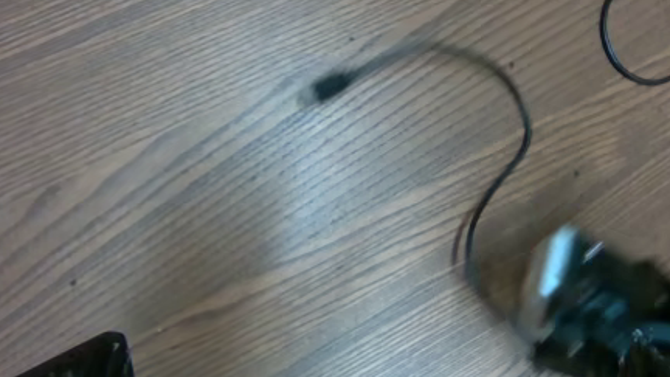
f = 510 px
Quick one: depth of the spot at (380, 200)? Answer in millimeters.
394 millimeters.

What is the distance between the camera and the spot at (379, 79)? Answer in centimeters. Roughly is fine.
40 centimeters.

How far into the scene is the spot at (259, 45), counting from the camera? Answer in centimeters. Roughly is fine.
39 centimeters.

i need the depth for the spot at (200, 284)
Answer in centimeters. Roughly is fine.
38 centimeters.

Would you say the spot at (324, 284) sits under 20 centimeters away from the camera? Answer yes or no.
No.

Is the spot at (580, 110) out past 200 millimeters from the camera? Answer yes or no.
Yes.

